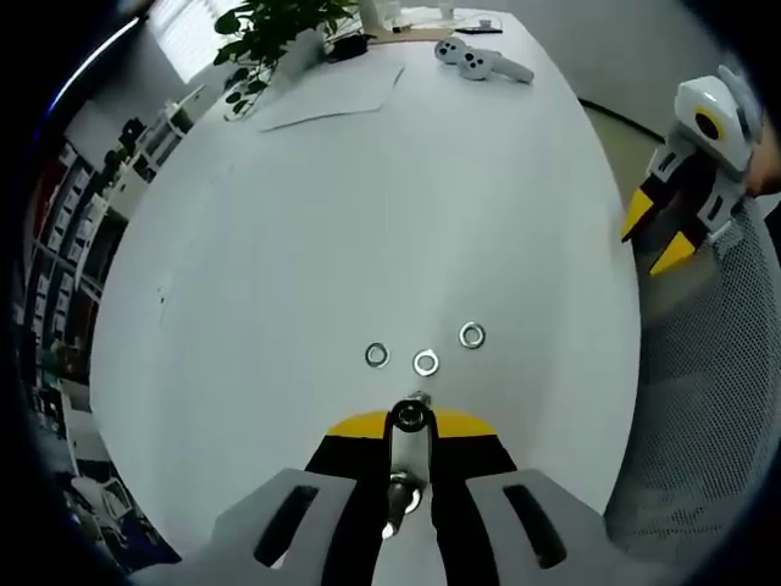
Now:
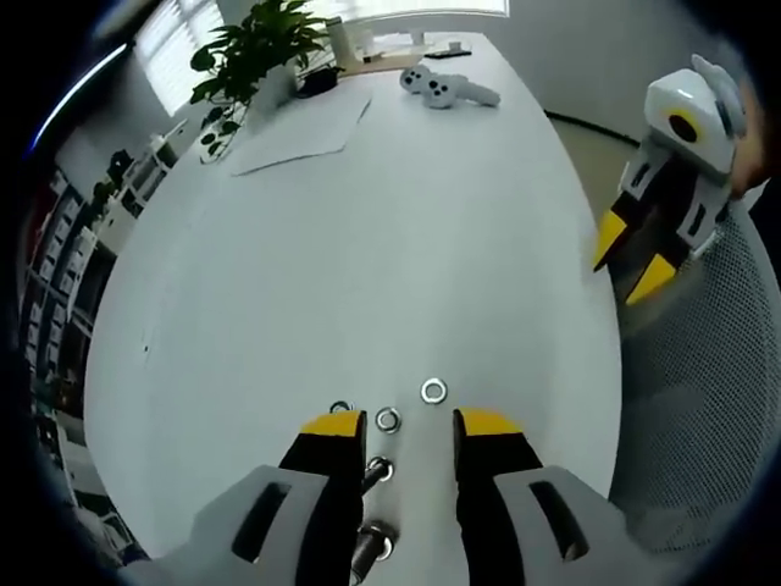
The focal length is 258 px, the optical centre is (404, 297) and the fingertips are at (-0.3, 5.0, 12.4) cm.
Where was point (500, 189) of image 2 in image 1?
[535, 159]
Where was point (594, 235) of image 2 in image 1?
[621, 211]
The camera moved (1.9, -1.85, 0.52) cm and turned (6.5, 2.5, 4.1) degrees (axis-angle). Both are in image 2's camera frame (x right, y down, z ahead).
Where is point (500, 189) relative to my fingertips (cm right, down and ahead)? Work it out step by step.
Match in image 1: (535, 159)
Lens distortion: too large to triangulate
Depth by eye ≈ 24.9 cm
Right of the camera ≈ 10.4 cm
Down from the camera ≈ -11.7 cm
Offset = (right, down, depth) − fingertips = (10.4, -11.7, 24.9) − (-0.3, 5.0, 12.4) = (10.7, -16.7, 12.5) cm
Would the fingertips close on that exact spot? no
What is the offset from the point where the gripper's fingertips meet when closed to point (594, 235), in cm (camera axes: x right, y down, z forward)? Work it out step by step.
Match in image 1: (621, 211)
Lens distortion: too large to triangulate
Depth by eye ≈ 21.0 cm
Right of the camera ≈ 19.9 cm
Down from the camera ≈ -6.5 cm
Offset = (right, down, depth) − fingertips = (19.9, -6.5, 21.0) − (-0.3, 5.0, 12.4) = (20.2, -11.5, 8.6) cm
Would the fingertips close on that exact spot? no
